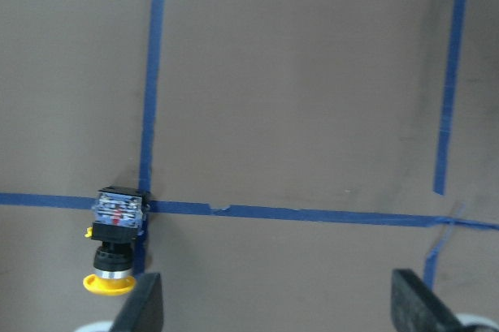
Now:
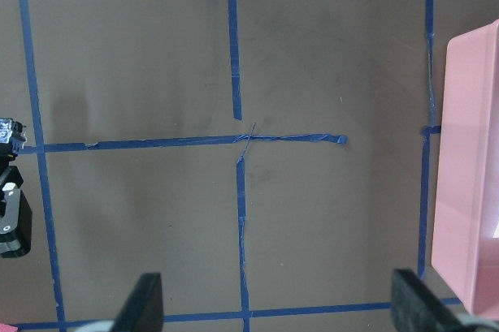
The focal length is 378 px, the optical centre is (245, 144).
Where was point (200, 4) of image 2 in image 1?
[410, 23]
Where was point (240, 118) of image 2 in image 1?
[442, 193]
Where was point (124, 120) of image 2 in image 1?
[274, 177]
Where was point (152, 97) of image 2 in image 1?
[319, 149]
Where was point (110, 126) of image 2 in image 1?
[252, 183]
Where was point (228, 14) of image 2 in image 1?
[448, 41]
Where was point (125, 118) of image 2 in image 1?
[276, 174]
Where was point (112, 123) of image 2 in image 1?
[255, 180]
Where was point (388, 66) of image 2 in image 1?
out of view
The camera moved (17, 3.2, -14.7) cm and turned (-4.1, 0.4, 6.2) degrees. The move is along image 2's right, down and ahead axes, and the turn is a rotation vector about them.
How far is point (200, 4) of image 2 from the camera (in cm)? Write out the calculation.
Match in image 1: (410, 23)
Lens distortion: small
With the camera's turn undone = (410, 23) rotated by (4.1, -0.4, -6.2) degrees = (396, -25)
Disparity in x = 396 − 200 = 196 px
Pixels from centre = 396 − 245 = 151 px
Depth = (focal length × move right − pixels from centre × move ahead) ÷ disparity = (378 × 17 − 151 × (-14.7)) ÷ 196 = (6426 − (-2219.7)) ÷ 196 = 8645.7 ÷ 196 = 44.1 cm
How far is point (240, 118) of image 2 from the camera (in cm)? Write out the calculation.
Match in image 1: (442, 193)
Lens distortion: small
With the camera's turn undone = (442, 193) rotated by (4.1, -0.4, -6.2) degrees = (440, 144)
Disparity in x = 440 − 240 = 200 px
Pixels from centre = 440 − 245 = 195 px
Depth = (focal length × move right − pixels from centre × move ahead) ÷ disparity = (378 × 17 − 195 × (-14.7)) ÷ 200 = (6426 − (-2866.5)) ÷ 200 = 9292.5 ÷ 200 = 46.5 cm
